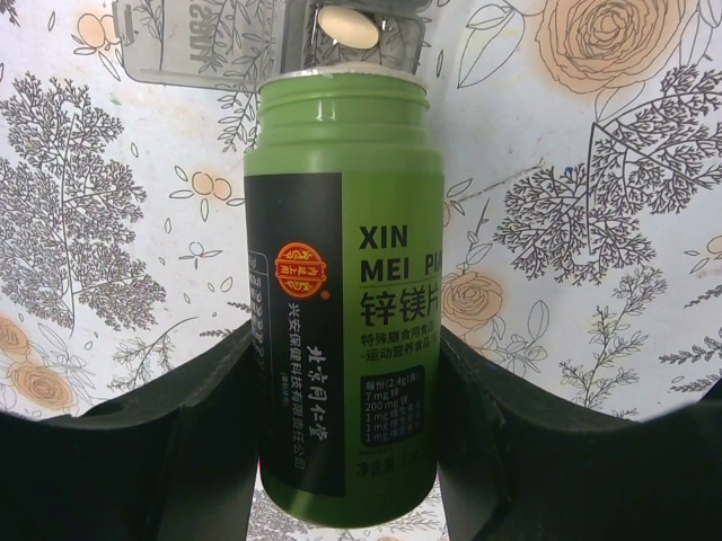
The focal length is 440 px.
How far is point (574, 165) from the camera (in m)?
0.150
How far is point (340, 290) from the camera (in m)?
0.091
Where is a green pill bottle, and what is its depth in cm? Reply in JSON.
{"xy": [344, 169], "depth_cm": 8.7}
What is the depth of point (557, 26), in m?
0.129
